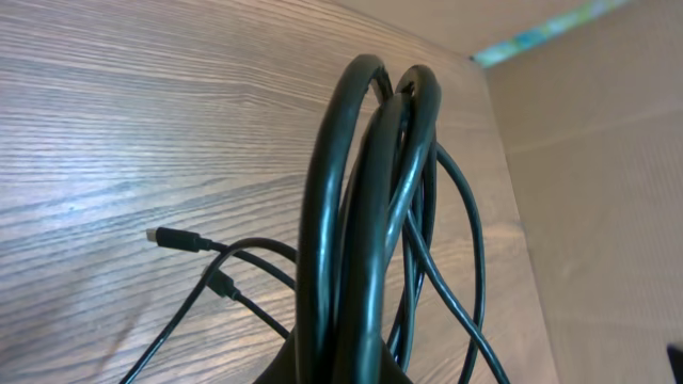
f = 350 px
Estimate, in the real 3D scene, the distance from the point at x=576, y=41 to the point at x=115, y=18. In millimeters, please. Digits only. 793
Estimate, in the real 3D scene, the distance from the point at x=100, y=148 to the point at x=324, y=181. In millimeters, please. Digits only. 274
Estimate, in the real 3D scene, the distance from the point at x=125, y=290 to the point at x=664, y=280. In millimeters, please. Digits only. 824
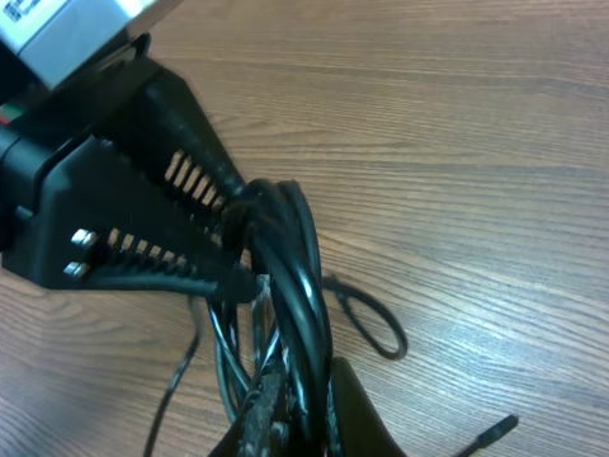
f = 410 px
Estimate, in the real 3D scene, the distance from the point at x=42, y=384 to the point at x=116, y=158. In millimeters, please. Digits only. 460
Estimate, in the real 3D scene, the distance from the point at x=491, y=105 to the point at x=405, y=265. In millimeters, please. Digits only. 196
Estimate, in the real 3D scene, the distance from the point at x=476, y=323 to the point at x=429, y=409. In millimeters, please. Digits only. 82
